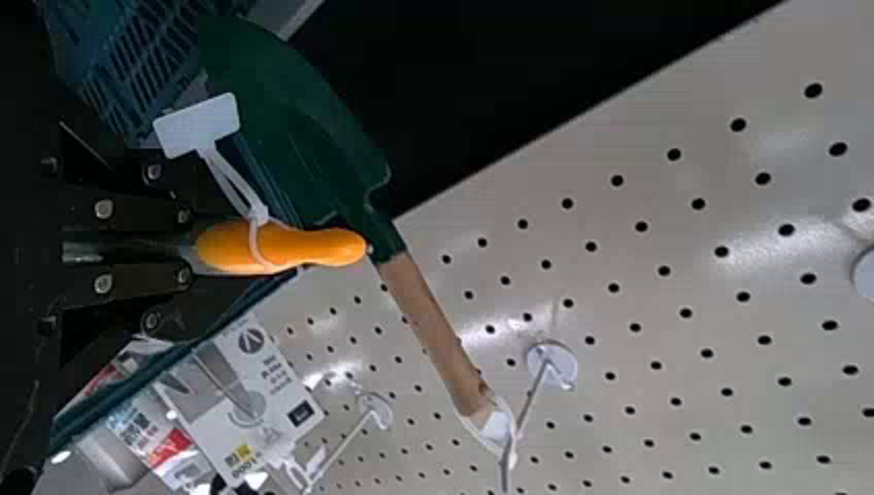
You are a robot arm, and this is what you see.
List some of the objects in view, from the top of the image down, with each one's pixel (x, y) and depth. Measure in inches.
teal plastic basket: [130, 60]; 11.2 in
green garden trowel: [301, 137]; 7.6 in
metal pegboard hook: [551, 361]; 11.6 in
metal pegboard hook: [372, 405]; 15.1 in
white price tag: [246, 409]; 11.8 in

